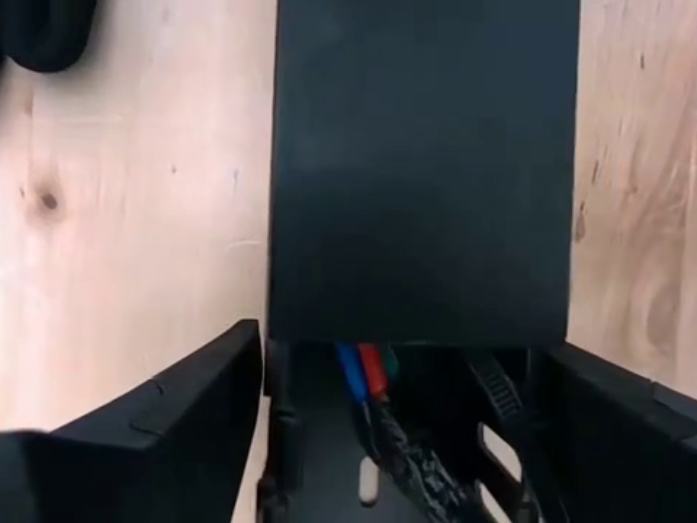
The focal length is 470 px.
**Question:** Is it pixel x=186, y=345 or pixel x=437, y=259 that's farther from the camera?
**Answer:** pixel x=186, y=345

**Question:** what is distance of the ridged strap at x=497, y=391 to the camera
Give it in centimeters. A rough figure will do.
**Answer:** 9

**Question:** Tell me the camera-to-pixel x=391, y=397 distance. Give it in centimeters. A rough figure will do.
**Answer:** 9

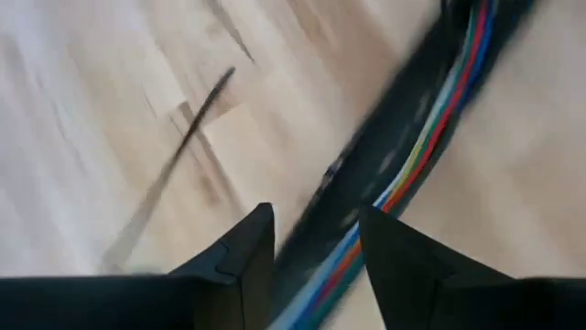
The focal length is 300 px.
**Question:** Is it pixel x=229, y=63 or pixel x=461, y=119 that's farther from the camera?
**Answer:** pixel x=229, y=63

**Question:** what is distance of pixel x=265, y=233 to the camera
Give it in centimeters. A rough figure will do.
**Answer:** 8

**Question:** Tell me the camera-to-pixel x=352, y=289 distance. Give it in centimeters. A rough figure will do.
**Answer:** 22

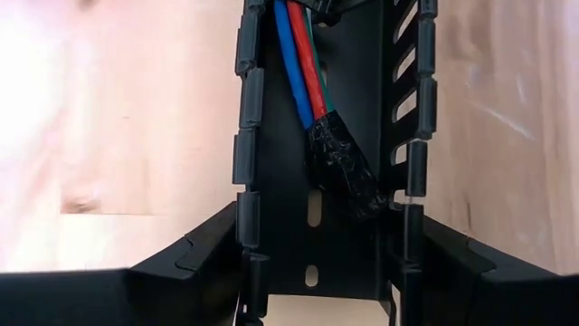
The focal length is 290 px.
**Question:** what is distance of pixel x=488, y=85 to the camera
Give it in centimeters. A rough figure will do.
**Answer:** 11

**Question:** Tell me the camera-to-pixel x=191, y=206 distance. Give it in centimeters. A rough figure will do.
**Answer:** 12

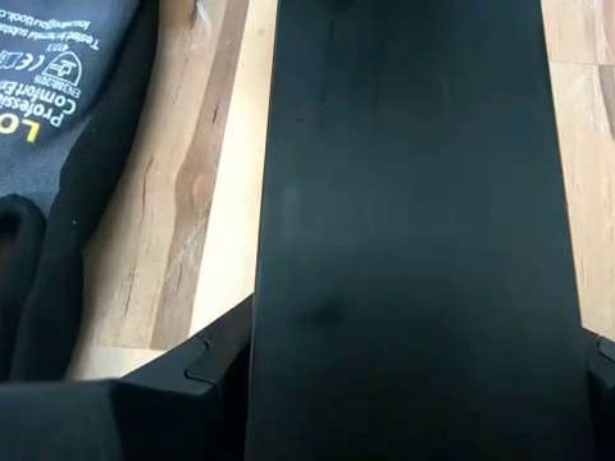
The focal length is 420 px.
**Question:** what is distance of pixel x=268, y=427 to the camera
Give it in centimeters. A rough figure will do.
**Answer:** 6

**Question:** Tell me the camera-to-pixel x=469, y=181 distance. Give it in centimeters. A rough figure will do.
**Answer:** 7

